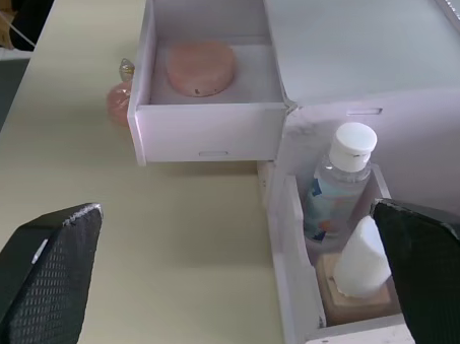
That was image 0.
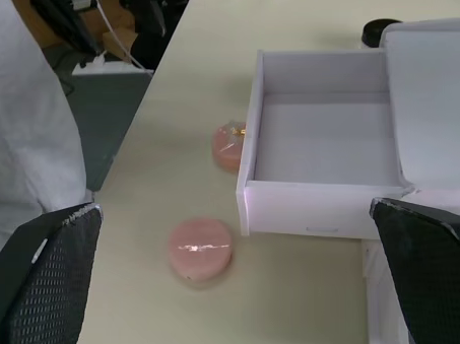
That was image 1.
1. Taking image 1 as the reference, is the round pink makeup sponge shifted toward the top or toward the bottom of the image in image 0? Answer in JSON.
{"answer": "toward the top"}
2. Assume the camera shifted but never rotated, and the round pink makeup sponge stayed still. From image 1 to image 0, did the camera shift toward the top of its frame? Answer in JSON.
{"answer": "no"}
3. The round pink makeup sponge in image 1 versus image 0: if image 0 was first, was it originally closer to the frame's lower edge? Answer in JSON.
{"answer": "no"}
